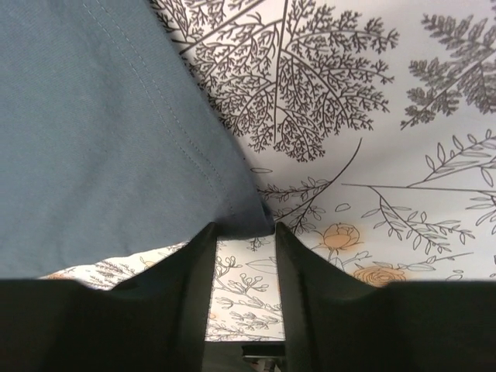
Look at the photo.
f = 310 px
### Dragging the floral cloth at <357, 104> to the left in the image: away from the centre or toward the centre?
toward the centre

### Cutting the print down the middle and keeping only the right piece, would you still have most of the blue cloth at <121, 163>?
no

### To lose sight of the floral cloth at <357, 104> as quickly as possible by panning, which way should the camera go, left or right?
left

